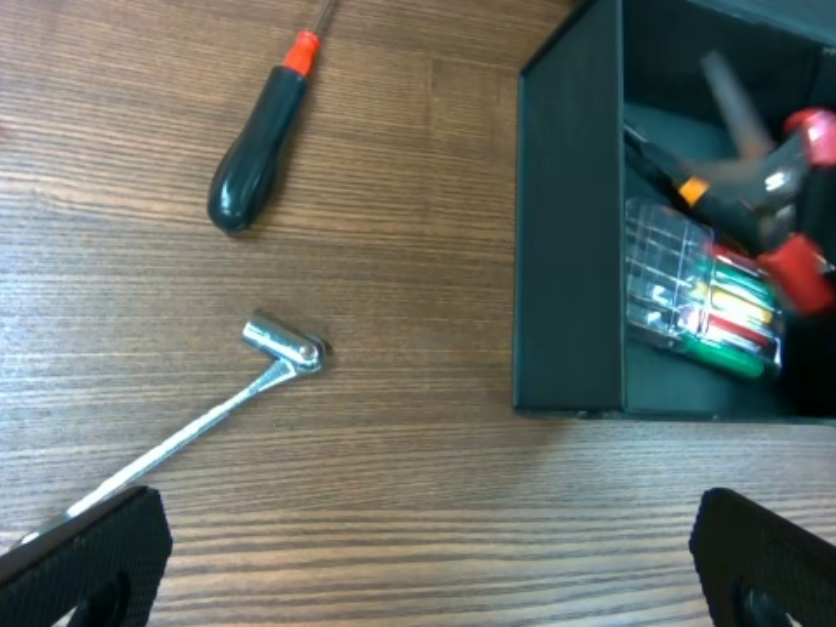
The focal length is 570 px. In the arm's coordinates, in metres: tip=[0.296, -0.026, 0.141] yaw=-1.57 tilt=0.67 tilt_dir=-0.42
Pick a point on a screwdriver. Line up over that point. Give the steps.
Screwdriver: pixel (242, 185)
Where the gripper would land: (320, 444)
Gap right in the image ≈ -0.037 m
Gap up in the image ≈ 0.103 m
Image right, in the arm's axes = (cos(yaw), sin(yaw)) = (cos(-1.57), sin(-1.57)) = (0.001, -1.000)
Image up, in the arm's axes = (-sin(yaw), cos(yaw)) = (1.000, 0.001)
Move = gap right × image right + gap up × image up = -0.037 × (0.001, -1.000) + 0.103 × (1.000, 0.001) = (0.103, 0.037) m
New position = tip + move = (0.296, -0.026) + (0.103, 0.037) = (0.399, 0.011) m
Length of the move = √(0.103² + 0.037²) = 0.109 m
Lined up to begin with (within 0.02 m)? 0.109 ≥ 0.02, so no
